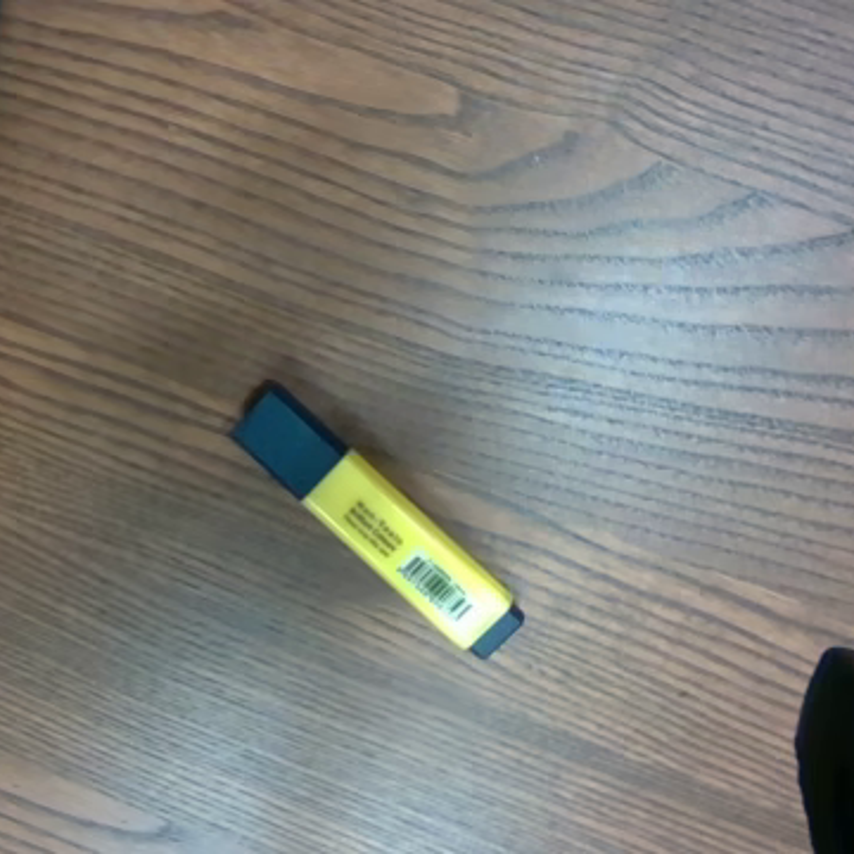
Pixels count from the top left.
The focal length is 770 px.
What gripper opening do I need for the highlighter located at [432, 572]? [mm] Return JSON. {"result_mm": 24}
Give an estimate of the overall length of the highlighter located at [432, 572]. [mm] Return JSON. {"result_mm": 115}
From the camera, how far is the highlighter located at [432, 572]? [mm] Return JSON. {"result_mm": 253}
